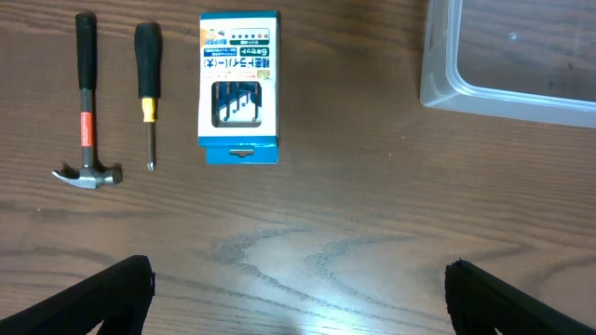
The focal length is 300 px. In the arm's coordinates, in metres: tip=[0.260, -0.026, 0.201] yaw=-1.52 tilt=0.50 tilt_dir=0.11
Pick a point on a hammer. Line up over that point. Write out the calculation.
Hammer: at (91, 177)
Spot straight below the gripper: (306, 209)
Gap right in the picture ~ -0.220 m
Gap up in the picture ~ 0.032 m
Picture right, in the arm's axes = (cos(yaw), sin(yaw)) = (cos(-1.52), sin(-1.52)) = (0.051, -0.999)
Picture up, in the arm's axes = (-sin(yaw), cos(yaw)) = (0.999, 0.051)
Move = gap right * picture right + gap up * picture up = -0.220 * (0.051, -0.999) + 0.032 * (0.999, 0.051) = (0.021, 0.221) m
Target = tip + move = (0.260, -0.026) + (0.021, 0.221) = (0.281, 0.195) m
Distance to move = sqrt(0.021**2 + 0.221**2) = 0.222 m
Already lined up (within 0.02 m)? 0.222 >= 0.02, so no
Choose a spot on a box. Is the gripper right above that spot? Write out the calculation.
Box: at (238, 33)
Spot straight below the gripper: (306, 209)
Gap right in the picture ~ -0.066 m
Gap up in the picture ~ 0.173 m
Picture right, in the arm's axes = (cos(yaw), sin(yaw)) = (cos(-1.52), sin(-1.52)) = (0.051, -0.999)
Picture up, in the arm's axes = (-sin(yaw), cos(yaw)) = (0.999, 0.051)
Move = gap right * picture right + gap up * picture up = -0.066 * (0.051, -0.999) + 0.173 * (0.999, 0.051) = (0.169, 0.075) m
Target = tip + move = (0.260, -0.026) + (0.169, 0.075) = (0.429, 0.049) m
Distance to move = sqrt(0.169**2 + 0.075**2) = 0.185 m
Lined up (within 0.02 m)? 0.185 >= 0.02, so no
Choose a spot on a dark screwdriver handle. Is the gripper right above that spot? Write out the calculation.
Dark screwdriver handle: at (147, 33)
Spot straight below the gripper: (306, 209)
Gap right in the picture ~ -0.163 m
Gap up in the picture ~ 0.179 m
Picture right, in the arm's axes = (cos(yaw), sin(yaw)) = (cos(-1.52), sin(-1.52)) = (0.051, -0.999)
Picture up, in the arm's axes = (-sin(yaw), cos(yaw)) = (0.999, 0.051)
Move = gap right * picture right + gap up * picture up = -0.163 * (0.051, -0.999) + 0.179 * (0.999, 0.051) = (0.171, 0.172) m
Target = tip + move = (0.260, -0.026) + (0.171, 0.172) = (0.431, 0.146) m
Distance to move = sqrt(0.171**2 + 0.172**2) = 0.243 m
Lined up (within 0.02 m)? 0.243 >= 0.02, so no
